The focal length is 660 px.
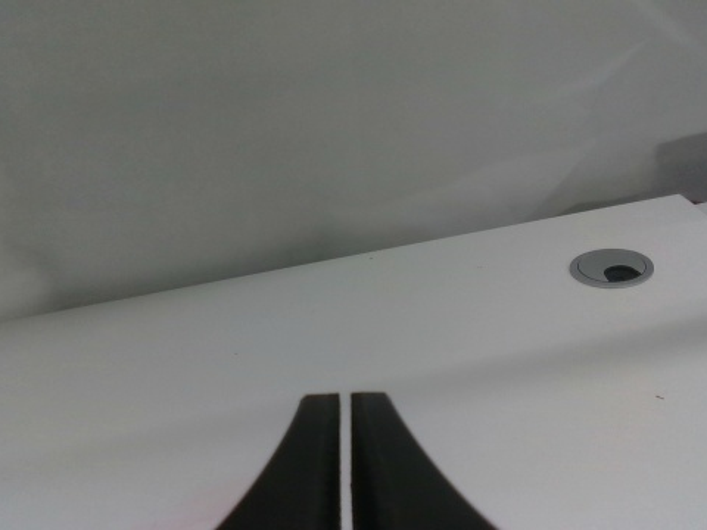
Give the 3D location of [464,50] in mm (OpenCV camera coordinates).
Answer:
(90, -175, 552)

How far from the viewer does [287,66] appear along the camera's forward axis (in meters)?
0.534

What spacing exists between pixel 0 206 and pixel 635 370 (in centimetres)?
49.8

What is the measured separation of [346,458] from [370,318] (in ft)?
0.616

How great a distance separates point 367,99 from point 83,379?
316 millimetres

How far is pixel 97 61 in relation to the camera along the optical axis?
0.509 m

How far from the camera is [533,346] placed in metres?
0.439

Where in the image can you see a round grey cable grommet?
[613, 268]

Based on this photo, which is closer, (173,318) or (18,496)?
(18,496)

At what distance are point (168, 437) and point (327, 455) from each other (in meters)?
0.350

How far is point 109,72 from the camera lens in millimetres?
514

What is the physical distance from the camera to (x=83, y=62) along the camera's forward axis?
0.508 metres

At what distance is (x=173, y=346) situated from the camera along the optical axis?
0.508 metres

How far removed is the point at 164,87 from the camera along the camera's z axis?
0.526 metres

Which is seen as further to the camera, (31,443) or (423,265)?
(423,265)

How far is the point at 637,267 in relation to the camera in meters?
0.506

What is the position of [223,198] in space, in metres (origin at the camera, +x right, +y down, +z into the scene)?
(-0.114, -0.059, 0.577)

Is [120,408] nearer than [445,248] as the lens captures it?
Yes
